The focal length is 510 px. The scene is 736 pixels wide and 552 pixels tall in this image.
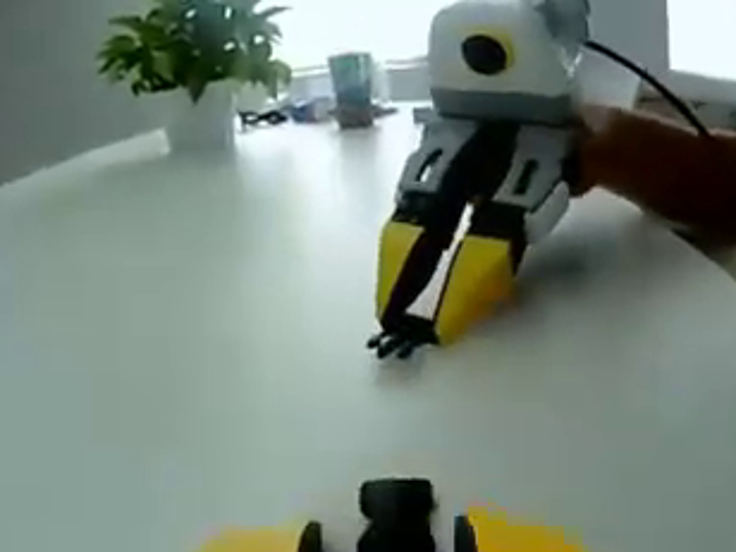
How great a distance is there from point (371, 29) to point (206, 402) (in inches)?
89.43

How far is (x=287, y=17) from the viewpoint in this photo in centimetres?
211.8

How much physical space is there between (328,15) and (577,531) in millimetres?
2376

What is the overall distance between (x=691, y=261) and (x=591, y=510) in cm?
22.0

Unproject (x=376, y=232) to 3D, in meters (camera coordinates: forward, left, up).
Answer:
(0.360, -0.006, 0.030)

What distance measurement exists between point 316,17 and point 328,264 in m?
2.168

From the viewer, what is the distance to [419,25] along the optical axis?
210.8 centimetres

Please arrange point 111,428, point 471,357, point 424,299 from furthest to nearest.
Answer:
point 424,299
point 471,357
point 111,428

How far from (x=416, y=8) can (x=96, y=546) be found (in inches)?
93.29

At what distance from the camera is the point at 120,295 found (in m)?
0.294

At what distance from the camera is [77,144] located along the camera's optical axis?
7.126ft

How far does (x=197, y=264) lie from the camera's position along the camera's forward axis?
33.1cm

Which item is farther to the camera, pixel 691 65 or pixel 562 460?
pixel 691 65

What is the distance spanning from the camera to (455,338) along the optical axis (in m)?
0.216

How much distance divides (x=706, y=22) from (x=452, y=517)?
2.703 m

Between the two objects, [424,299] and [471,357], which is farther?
[424,299]

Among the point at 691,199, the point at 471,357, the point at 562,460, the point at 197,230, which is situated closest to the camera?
the point at 562,460

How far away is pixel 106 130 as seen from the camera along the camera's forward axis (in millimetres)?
2163

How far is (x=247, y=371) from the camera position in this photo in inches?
8.22

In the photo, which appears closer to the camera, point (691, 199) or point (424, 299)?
point (424, 299)

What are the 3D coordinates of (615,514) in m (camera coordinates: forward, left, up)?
(0.122, -0.071, -0.069)

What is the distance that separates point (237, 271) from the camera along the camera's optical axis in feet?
1.033

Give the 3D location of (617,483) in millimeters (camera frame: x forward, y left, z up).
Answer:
(132, -76, -63)
